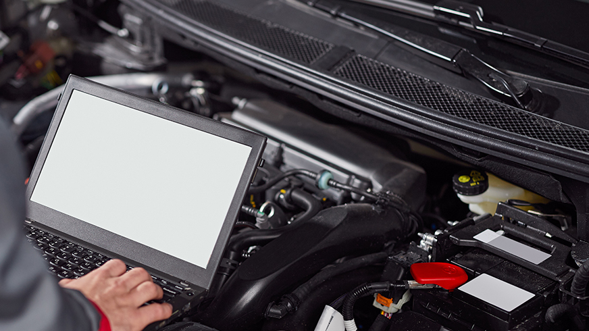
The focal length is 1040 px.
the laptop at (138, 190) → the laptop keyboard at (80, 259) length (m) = 0.126
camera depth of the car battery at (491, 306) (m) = 1.442
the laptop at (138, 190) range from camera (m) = 1.478
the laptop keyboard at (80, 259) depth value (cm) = 146.4
